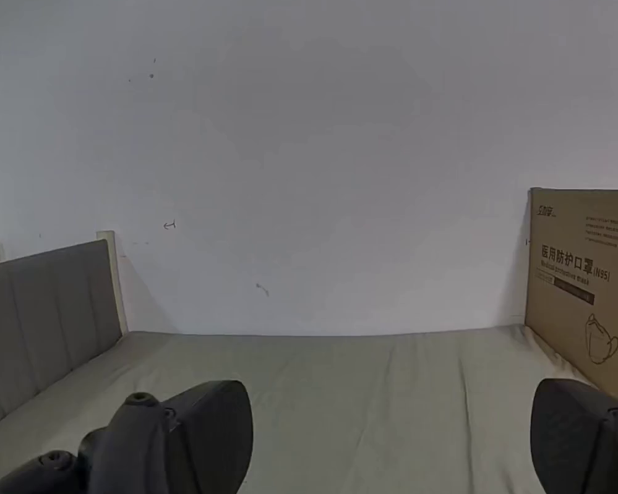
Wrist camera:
(1) I'm wondering how far the surface at <515, 491> is from the surface at <321, 319>. I need it in cm. Leave out the unit.
Solution: 83.7
(2) how far away is the surface at <321, 319> from the camera in this shot
I need it in cm. Leave out the unit.
Solution: 118.5
(3) Is the surface at <234, 216> less than 270 centimetres out from the lens?
Solution: yep
(4) Okay, how far behind the surface at <515, 491> does the surface at <594, 136> sit, in cm? Leave out the unit.
Solution: 53.5
(5) I'd like to know the distance between the surface at <97, 172> and the surface at <594, 136>. I need it in cm. Leave out the unit.
Solution: 189.2
